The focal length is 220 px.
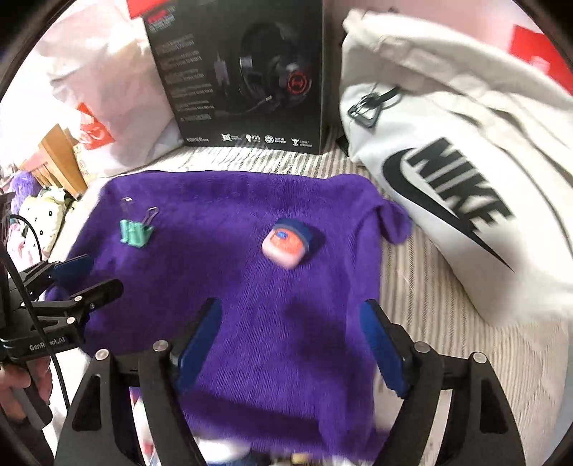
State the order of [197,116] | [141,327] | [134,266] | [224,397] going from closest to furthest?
[224,397], [141,327], [134,266], [197,116]

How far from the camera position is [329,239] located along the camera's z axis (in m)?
0.191

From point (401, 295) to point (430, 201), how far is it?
0.083 meters

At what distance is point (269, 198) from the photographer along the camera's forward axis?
20.3 centimetres

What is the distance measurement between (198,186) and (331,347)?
19.4 cm

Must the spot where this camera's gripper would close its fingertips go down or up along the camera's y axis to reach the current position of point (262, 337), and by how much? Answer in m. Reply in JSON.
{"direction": "down", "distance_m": 0.034}

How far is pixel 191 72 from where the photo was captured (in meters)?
0.183

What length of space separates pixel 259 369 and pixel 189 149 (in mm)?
313

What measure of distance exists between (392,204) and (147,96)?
33.6cm

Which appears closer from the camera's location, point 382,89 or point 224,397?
point 224,397

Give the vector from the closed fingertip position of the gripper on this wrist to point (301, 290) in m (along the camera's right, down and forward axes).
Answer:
(0.007, 0.000, 0.042)

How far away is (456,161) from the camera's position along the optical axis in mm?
121

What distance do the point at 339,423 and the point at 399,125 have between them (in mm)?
231

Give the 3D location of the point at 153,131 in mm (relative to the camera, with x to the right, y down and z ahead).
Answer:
(-203, -166, 246)

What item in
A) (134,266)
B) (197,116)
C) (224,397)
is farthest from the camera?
(197,116)

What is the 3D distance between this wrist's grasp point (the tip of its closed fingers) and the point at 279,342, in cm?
4.4

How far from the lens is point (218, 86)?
0.199 m

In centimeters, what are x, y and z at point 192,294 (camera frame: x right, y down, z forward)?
(-8.6, 4.3, 17.4)

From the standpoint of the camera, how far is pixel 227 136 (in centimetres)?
26.7

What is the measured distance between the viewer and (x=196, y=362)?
0.242ft

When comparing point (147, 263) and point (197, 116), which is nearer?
point (147, 263)

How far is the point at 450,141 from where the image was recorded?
12.2cm

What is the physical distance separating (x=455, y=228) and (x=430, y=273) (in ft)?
0.177

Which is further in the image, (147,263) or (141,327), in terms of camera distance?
(147,263)

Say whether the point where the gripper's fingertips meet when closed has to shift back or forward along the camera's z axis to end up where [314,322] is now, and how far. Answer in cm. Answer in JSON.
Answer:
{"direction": "forward", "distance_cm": 2.9}

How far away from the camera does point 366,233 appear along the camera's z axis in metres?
0.162

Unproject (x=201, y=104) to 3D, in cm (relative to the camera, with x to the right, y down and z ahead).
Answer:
(-11.6, -17.9, 22.5)
